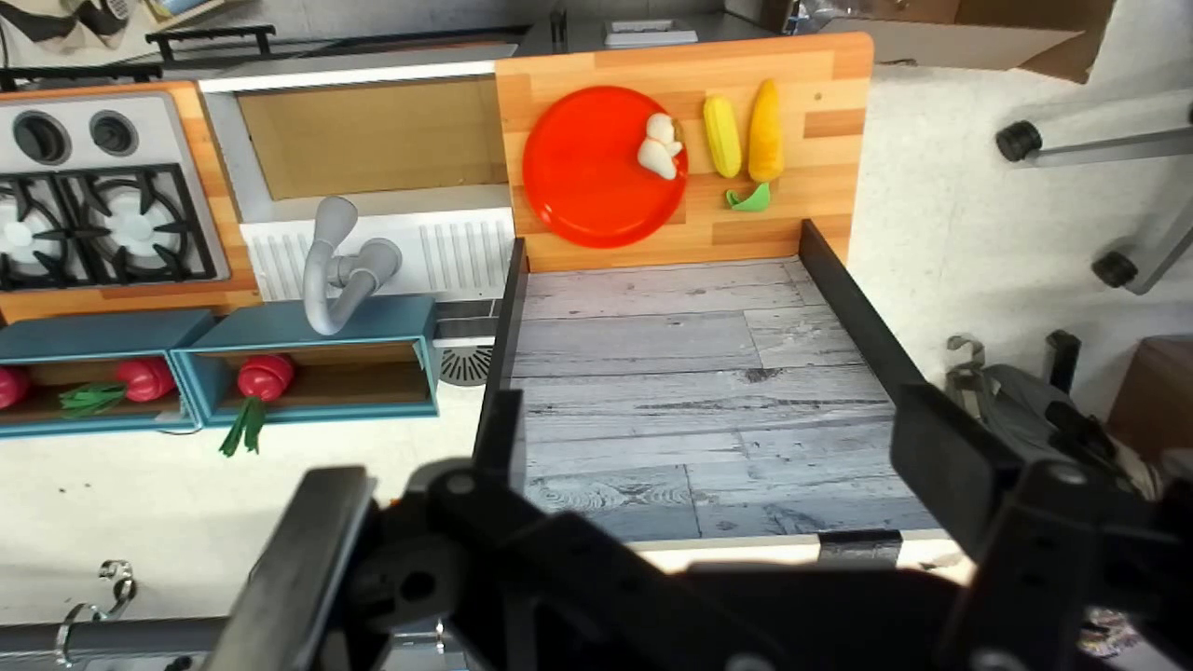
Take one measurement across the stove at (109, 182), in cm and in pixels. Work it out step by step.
True size ≈ 22.9 cm
Opposite edges: (105, 96), (115, 285)
Size in the image = sqrt((115 - 105)^2 + (285 - 96)^2) = 189 px
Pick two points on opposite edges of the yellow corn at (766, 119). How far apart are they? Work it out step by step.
True size ≈ 10.2 cm
Opposite edges: (766, 80), (766, 182)
Size in the image = 182 - 80 = 102 px
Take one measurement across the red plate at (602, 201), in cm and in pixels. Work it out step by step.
True size ≈ 17.2 cm
Opposite edges: (566, 97), (639, 239)
Size in the image = sqrt((639 - 566)^2 + (239 - 97)^2) = 160 px
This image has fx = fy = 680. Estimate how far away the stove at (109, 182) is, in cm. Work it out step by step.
Distance = focal length * true size / size in the image = 680 * 22.9 / 189 = 82.4 cm
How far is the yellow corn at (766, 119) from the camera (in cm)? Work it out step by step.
Distance = focal length * true size / size in the image = 680 * 10.2 / 102 = 68.0 cm
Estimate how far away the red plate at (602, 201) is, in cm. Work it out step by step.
Distance = focal length * true size / size in the image = 680 * 17.2 / 160 = 73.1 cm
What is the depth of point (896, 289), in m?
1.399
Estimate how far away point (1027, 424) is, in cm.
139.9
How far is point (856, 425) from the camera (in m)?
0.531
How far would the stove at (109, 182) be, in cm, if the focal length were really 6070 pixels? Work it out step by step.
Distance = focal length * true size / size in the image = 6070 * 22.9 / 189 = 735.5 cm
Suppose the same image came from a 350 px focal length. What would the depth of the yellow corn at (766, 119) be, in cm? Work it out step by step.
Distance = focal length * true size / size in the image = 350 * 10.2 / 102 = 35.0 cm
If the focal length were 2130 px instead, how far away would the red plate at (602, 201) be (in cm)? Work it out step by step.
Distance = focal length * true size / size in the image = 2130 * 17.2 / 160 = 229.0 cm
